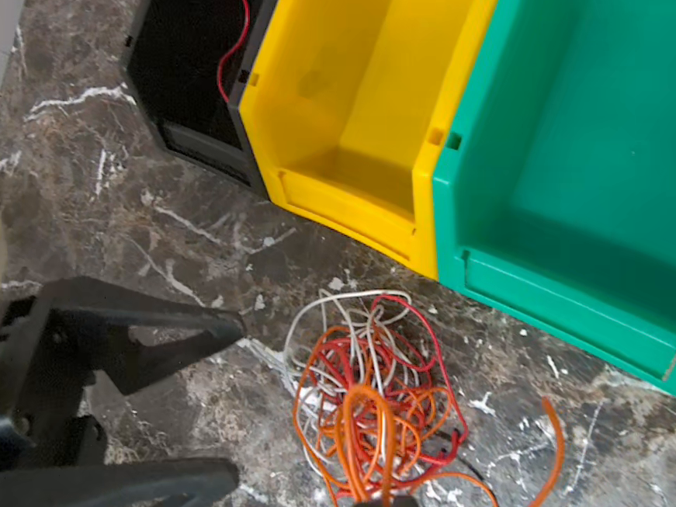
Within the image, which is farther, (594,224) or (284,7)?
(284,7)

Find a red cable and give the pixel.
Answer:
(246,6)

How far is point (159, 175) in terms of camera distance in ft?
1.44

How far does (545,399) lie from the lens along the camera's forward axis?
0.25 m

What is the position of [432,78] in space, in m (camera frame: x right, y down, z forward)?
(0.058, -0.098, 0.303)

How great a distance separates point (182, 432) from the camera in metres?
0.39

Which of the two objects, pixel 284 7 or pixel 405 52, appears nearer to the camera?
pixel 284 7

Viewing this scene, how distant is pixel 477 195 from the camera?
23.1 centimetres

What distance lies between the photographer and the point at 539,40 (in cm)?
22.6

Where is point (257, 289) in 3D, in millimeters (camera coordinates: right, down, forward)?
(-53, 22, 365)

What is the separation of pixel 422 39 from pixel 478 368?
0.18m

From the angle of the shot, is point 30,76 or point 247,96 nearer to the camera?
point 247,96

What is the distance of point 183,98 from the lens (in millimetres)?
381

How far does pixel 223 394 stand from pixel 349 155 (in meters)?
0.17

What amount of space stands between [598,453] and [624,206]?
0.358ft

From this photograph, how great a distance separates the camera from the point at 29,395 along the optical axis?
0.22 metres

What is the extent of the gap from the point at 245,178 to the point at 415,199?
14.4cm

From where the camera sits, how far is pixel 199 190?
0.41 meters
